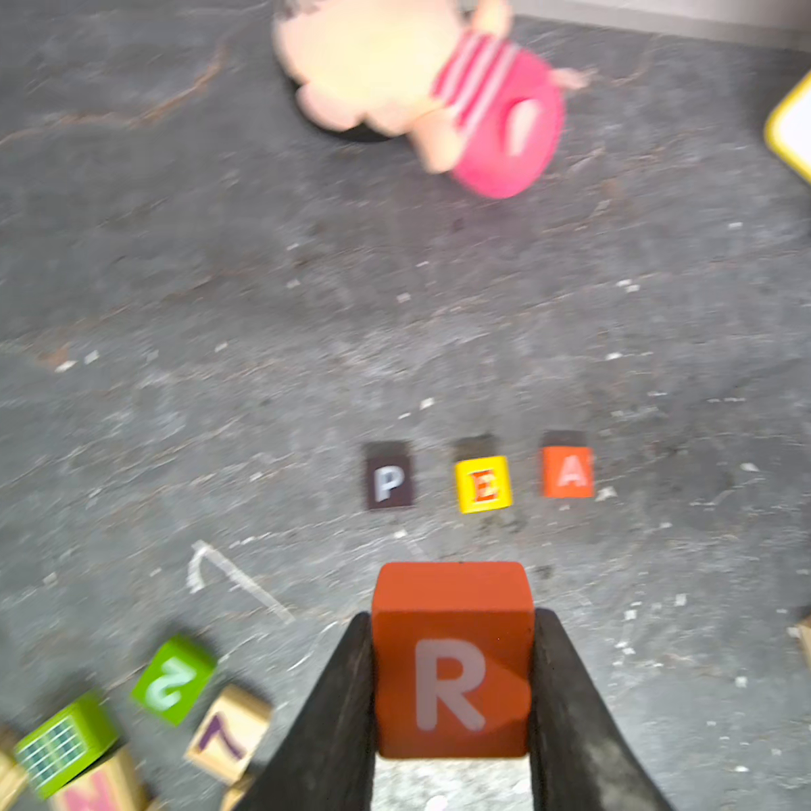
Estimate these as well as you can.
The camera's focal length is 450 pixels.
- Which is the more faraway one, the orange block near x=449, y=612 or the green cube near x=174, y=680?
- The green cube
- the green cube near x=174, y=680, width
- 3.0 cm
